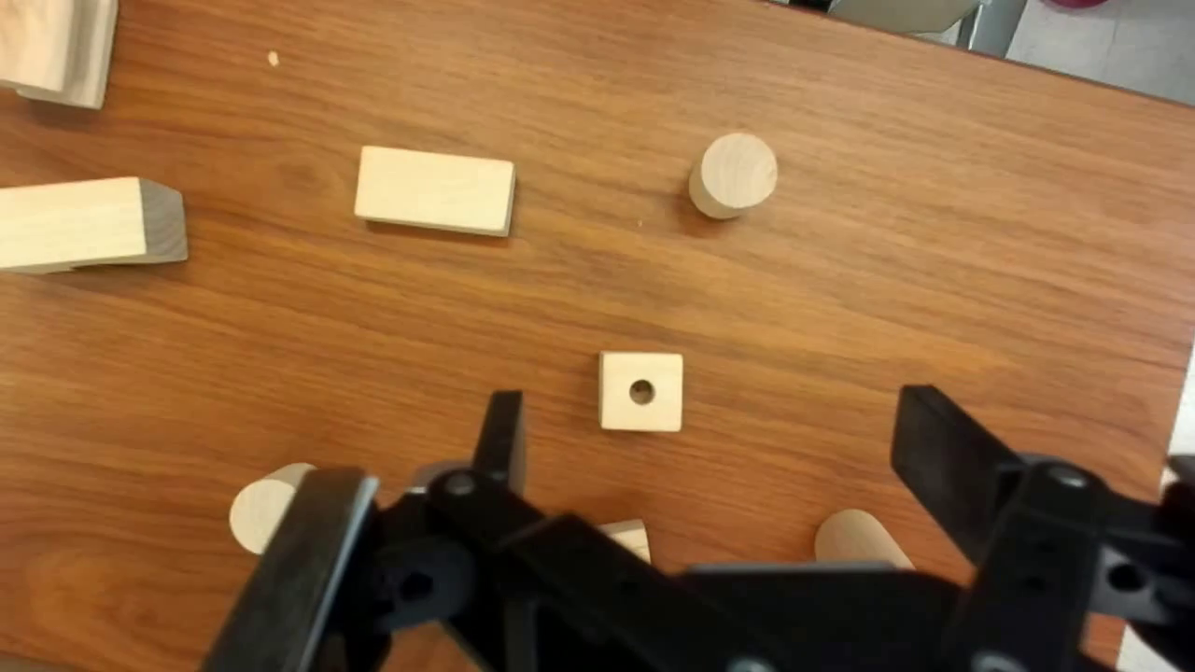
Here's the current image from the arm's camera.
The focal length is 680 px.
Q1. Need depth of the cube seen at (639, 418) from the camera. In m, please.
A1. Around 0.250 metres.

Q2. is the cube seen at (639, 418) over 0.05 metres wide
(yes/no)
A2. No.

